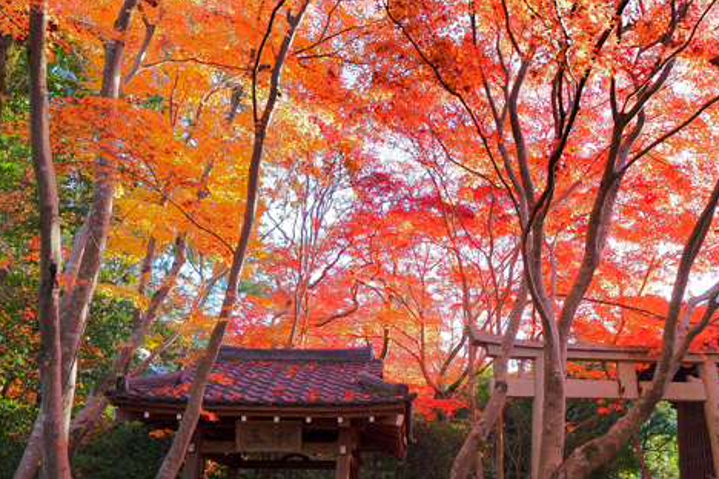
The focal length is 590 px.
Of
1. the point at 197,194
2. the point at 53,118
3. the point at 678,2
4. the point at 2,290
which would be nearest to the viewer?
the point at 678,2

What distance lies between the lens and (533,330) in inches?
479

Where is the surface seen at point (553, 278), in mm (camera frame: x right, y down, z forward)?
(2913, 587, 8367)

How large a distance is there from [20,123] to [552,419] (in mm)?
8688

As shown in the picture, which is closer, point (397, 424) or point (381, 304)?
point (397, 424)

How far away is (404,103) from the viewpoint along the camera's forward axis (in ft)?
26.0

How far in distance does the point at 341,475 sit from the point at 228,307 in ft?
12.9

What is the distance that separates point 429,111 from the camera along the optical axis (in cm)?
849

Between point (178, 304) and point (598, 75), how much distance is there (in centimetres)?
1302

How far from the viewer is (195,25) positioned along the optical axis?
9.49 metres

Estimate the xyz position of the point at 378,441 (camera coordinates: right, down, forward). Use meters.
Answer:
(0.36, 3.46, 9.82)

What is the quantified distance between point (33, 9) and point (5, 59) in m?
2.13

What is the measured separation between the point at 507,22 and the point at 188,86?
23.5 ft

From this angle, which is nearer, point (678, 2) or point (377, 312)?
point (678, 2)

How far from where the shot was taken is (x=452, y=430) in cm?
1295

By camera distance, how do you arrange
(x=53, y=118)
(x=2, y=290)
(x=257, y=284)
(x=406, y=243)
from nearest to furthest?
(x=53, y=118) → (x=2, y=290) → (x=406, y=243) → (x=257, y=284)

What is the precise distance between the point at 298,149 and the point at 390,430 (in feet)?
17.2

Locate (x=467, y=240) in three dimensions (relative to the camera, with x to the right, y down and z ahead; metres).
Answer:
(2.04, 0.03, 10.69)

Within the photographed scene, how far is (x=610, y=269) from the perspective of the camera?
11203 millimetres

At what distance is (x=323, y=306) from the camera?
15.3m

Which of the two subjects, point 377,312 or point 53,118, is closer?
point 53,118

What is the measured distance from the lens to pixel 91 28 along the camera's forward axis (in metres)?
9.37

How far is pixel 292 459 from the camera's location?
36.1 ft
